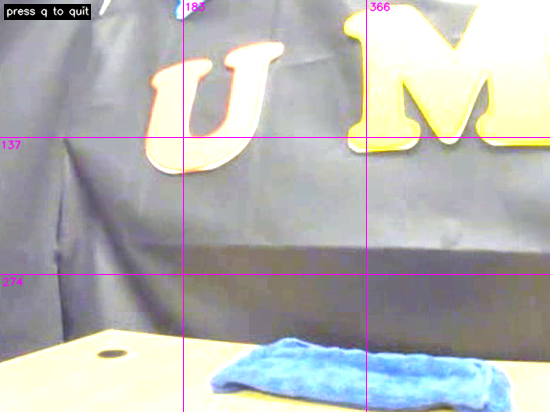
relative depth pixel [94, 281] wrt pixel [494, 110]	381 millimeters
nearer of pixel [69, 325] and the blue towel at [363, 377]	the blue towel at [363, 377]
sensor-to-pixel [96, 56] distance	1120 millimeters
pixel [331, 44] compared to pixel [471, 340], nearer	pixel [471, 340]
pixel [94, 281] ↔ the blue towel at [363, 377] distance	746 millimeters
